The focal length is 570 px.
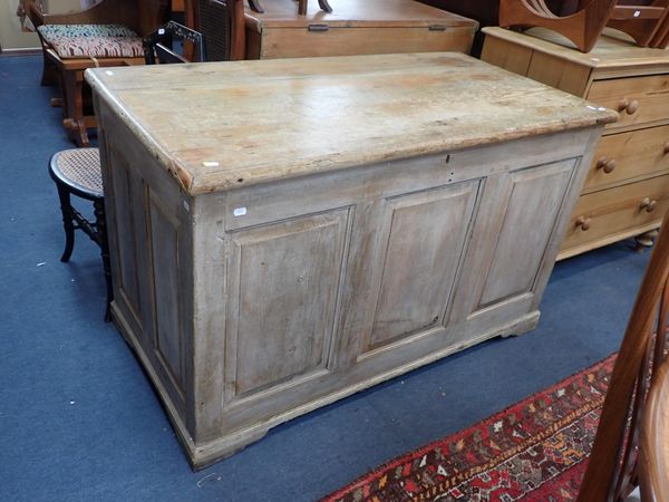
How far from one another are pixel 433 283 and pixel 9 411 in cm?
122

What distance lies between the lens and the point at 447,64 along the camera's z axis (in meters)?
1.94

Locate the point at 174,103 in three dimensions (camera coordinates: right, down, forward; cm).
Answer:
(-37, -34, 132)

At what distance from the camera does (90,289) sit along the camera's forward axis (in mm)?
2033

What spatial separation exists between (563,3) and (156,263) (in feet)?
6.20

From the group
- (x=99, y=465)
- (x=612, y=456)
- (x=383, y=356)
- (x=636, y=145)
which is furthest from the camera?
(x=636, y=145)

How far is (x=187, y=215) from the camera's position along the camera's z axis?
3.65 feet

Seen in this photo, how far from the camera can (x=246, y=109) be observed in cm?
135

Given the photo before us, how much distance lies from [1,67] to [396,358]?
3719 mm

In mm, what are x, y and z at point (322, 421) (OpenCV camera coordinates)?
(-34, 493, 1647)

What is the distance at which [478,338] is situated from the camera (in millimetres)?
1946

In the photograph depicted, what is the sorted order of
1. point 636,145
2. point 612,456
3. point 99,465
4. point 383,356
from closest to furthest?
point 612,456 < point 99,465 < point 383,356 < point 636,145

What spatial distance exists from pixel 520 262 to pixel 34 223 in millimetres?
1909

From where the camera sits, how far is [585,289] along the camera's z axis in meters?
2.40

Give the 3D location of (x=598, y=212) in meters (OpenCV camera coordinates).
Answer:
(1.06, -0.15, 2.29)

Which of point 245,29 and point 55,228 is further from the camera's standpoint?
point 55,228

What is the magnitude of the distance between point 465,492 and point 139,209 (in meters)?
1.11

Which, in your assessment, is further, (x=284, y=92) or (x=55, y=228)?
(x=55, y=228)

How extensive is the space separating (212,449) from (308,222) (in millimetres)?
644

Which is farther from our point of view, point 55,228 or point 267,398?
point 55,228

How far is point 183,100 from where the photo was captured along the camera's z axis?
134 cm

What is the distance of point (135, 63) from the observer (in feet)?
10.1

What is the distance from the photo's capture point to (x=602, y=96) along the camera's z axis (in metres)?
1.88
